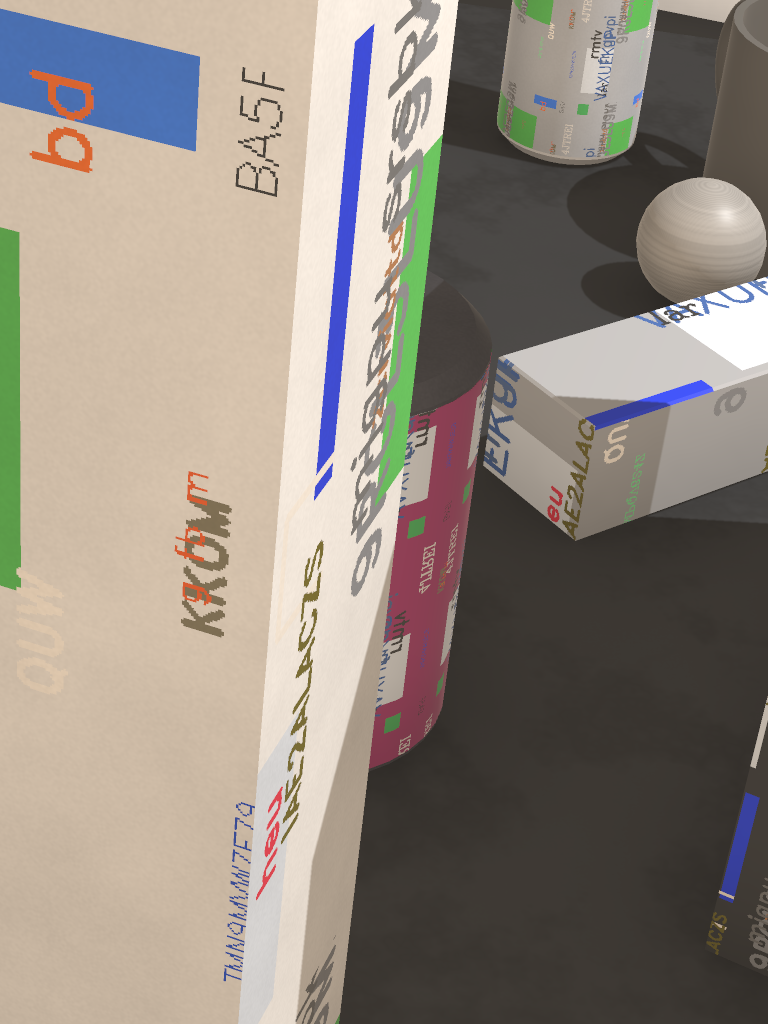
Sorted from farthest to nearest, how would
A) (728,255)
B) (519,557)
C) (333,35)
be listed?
(728,255), (519,557), (333,35)

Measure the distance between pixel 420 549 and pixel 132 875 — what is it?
6.52 inches

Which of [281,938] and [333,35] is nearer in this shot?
[333,35]

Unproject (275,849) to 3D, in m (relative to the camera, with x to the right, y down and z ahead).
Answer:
(-0.017, 0.053, 0.342)

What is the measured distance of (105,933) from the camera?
1.147 ft

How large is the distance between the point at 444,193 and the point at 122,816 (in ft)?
1.59

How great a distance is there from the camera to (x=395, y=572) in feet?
1.61

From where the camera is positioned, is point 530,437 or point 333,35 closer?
point 333,35

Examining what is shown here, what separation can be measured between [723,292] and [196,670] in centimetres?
38.5

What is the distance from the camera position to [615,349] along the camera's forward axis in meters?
0.63

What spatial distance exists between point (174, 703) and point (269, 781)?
0.02m

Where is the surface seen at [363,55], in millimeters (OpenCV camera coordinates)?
(-3, -57, 273)

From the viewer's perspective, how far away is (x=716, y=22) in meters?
3.05

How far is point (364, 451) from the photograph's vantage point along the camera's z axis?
1.072 feet

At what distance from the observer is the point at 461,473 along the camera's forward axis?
491 millimetres

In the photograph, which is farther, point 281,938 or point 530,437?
point 530,437

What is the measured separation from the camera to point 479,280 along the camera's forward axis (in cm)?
73.7

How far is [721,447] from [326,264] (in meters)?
0.37

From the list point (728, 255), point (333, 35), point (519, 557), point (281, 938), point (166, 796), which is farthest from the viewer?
point (728, 255)

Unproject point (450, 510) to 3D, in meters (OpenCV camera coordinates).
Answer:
(0.015, 0.000, 0.494)

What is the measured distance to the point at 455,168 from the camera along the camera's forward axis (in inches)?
31.71

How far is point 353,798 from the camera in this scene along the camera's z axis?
1.263 ft

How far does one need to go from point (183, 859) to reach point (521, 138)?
0.52 metres
